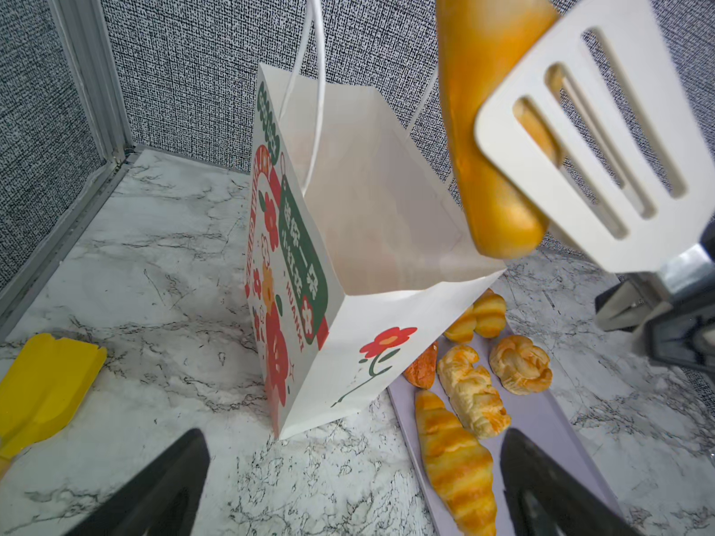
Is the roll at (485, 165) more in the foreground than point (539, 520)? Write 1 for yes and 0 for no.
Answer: 0
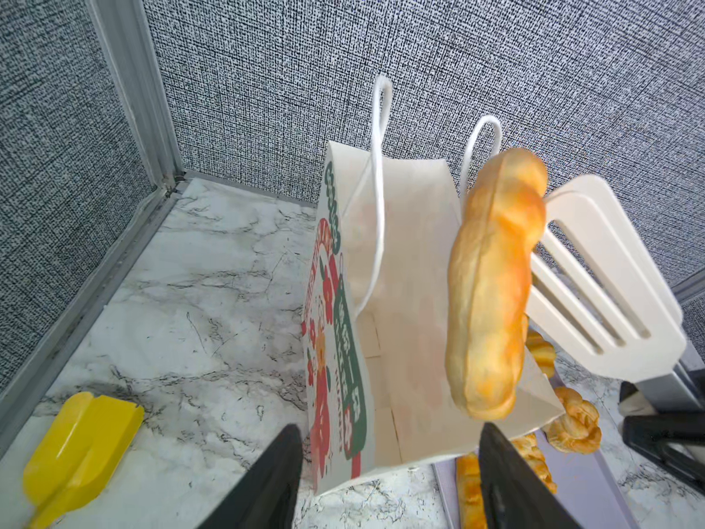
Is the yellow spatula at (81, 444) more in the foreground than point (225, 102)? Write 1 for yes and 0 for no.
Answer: 1
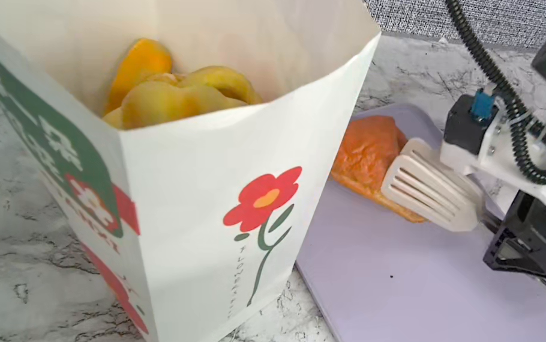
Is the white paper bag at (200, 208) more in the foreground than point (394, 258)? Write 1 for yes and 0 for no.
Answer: 1
